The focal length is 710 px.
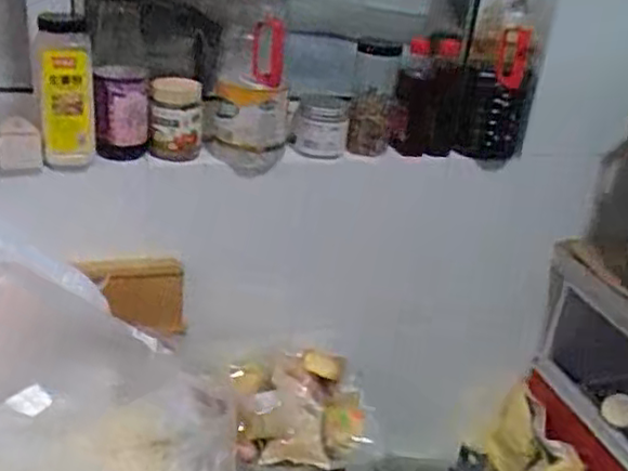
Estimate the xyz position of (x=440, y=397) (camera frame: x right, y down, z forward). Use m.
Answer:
(0.274, 0.352, 1.545)

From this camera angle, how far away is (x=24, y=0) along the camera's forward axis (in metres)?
0.961

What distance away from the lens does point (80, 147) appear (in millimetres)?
954

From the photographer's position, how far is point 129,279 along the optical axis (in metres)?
1.099

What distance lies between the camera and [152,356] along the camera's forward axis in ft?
2.880

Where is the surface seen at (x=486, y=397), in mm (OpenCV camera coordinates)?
(367, 345, 1513)

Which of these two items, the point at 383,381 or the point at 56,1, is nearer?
the point at 56,1

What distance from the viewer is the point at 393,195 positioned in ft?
3.963

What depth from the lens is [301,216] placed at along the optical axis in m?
1.200

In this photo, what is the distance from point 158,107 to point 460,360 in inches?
33.59

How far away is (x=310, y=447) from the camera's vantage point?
108.0 centimetres

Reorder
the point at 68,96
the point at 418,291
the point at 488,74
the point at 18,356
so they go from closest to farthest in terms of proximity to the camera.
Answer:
the point at 18,356, the point at 68,96, the point at 488,74, the point at 418,291

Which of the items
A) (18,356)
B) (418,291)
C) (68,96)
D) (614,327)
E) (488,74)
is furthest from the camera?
(418,291)

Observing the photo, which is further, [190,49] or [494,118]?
[190,49]

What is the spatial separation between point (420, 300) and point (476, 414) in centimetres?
30.3

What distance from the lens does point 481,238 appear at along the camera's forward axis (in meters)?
1.326

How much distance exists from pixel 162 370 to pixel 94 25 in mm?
477

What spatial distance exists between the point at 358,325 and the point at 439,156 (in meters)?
0.419

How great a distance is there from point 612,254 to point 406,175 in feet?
1.316

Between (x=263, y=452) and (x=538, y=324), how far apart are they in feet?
2.118

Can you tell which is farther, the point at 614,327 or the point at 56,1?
the point at 614,327

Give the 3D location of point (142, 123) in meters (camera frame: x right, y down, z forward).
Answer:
(-0.246, -0.160, 1.013)

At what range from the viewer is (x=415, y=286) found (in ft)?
4.615
